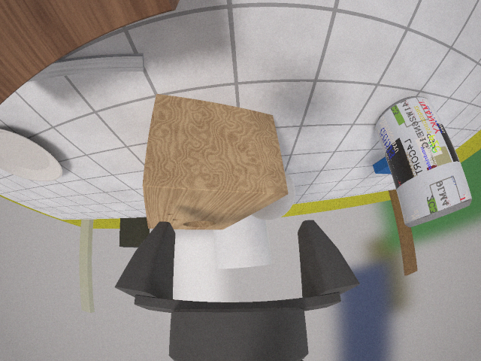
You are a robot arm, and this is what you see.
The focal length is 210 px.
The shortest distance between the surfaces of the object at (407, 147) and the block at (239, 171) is 10.8 centimetres.
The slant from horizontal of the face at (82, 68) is 0 degrees.
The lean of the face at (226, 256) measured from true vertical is 1 degree.
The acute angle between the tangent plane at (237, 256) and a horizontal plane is 89 degrees.
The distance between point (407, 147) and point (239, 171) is 14.4 centimetres.
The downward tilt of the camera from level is 22 degrees.
